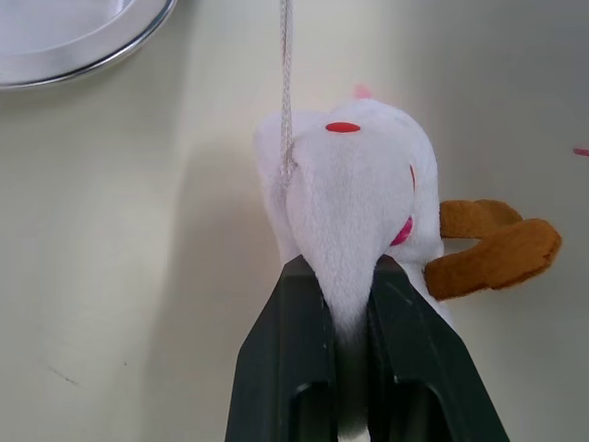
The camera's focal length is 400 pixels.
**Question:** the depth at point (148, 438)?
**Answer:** 9.6 cm

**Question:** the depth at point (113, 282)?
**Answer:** 10.9 cm

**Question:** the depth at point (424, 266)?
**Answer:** 10.2 cm

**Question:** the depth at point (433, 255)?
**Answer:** 10.3 cm

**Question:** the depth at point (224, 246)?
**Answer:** 11.5 cm

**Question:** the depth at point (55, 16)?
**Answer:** 13.5 cm

